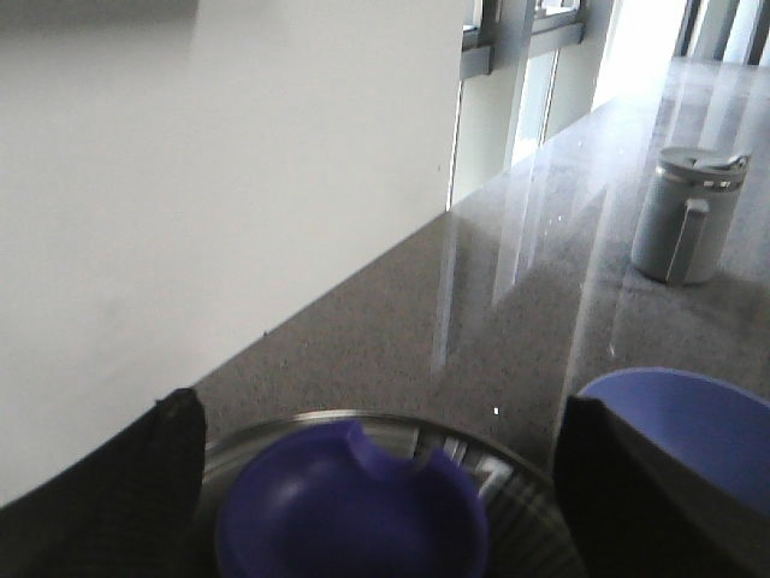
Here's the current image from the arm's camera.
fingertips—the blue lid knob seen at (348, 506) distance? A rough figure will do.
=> 9 cm
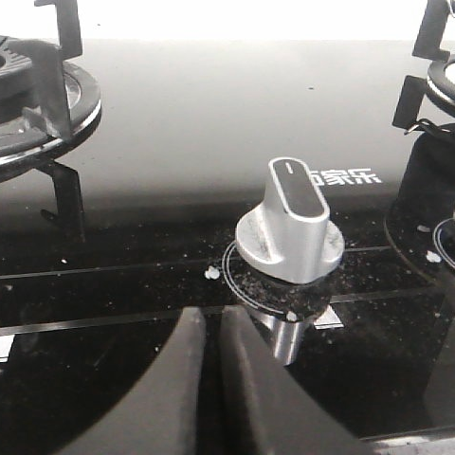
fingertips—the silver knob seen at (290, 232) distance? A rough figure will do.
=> 6 cm
